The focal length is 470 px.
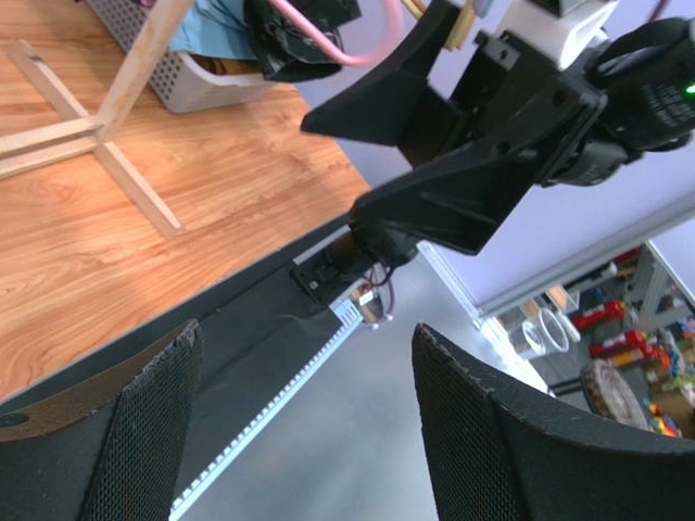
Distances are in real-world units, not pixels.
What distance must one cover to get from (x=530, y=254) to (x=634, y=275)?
3.586 meters

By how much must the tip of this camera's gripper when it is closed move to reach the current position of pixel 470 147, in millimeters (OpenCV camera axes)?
(77, -79, 100)

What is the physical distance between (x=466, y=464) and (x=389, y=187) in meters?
0.174

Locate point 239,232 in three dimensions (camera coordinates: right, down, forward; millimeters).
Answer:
(-143, -36, 608)

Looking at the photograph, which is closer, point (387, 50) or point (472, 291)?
point (387, 50)

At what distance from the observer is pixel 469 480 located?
0.094 m

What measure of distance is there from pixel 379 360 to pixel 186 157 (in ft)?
1.266

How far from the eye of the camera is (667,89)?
27.4 cm

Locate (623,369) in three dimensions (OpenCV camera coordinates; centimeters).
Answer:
(222.5, 88.5, 395.3)

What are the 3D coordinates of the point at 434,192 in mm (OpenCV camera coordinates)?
(46, -36, 254)

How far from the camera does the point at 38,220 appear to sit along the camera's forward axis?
42.5cm

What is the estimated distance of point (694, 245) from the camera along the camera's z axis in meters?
3.447

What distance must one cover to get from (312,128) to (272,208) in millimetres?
383

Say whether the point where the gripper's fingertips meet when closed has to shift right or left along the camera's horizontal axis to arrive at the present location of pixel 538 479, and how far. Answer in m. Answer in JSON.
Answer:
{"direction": "right", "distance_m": 0.040}

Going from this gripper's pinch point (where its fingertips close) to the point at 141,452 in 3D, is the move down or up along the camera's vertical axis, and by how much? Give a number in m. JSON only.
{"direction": "down", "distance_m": 0.018}

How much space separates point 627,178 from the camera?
0.775 metres

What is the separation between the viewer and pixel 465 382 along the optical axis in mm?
97

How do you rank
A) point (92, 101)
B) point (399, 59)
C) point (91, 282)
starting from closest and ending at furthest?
point (399, 59) → point (91, 282) → point (92, 101)

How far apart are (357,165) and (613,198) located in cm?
44.7

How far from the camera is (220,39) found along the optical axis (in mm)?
568

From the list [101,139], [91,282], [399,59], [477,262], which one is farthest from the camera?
[477,262]

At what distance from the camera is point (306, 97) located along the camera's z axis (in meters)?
0.929

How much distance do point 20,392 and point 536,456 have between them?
0.407m

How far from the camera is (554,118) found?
0.759ft

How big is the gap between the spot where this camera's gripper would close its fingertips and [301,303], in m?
0.473

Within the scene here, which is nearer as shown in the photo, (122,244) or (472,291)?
(122,244)

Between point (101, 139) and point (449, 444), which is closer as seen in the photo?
point (449, 444)
